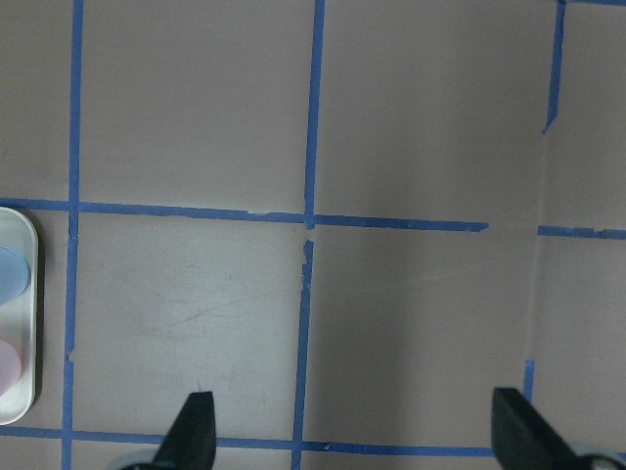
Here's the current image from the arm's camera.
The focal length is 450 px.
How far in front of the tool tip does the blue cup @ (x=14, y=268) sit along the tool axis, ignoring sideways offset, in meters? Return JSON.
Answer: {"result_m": 0.280}
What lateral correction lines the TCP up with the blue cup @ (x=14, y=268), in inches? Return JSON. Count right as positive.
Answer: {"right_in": -12.2}
